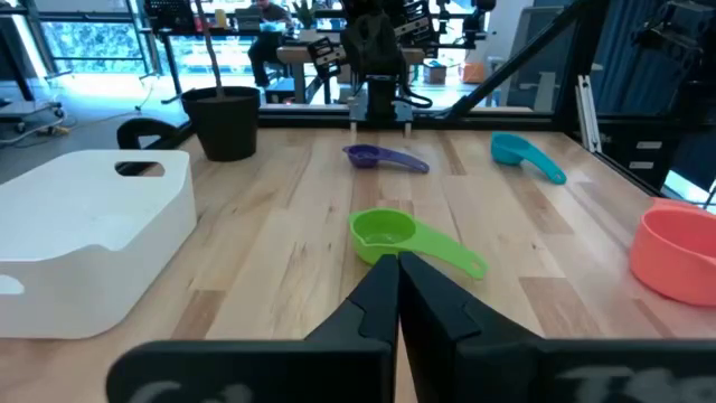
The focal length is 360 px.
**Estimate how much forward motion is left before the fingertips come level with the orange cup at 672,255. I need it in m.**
0.172 meters.

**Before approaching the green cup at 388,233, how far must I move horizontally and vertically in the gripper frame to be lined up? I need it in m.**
Right 0.018 meters, down 0.106 meters.

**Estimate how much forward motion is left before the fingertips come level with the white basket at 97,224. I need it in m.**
0.280 meters.

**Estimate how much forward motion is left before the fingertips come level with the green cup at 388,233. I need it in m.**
0.258 meters.

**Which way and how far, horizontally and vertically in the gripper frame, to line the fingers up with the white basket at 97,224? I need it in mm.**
Left 312 millimeters, down 106 millimeters.

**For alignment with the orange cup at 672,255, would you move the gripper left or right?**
Right.

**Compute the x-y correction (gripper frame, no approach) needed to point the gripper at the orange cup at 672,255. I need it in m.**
Right 0.250 meters, down 0.087 meters.

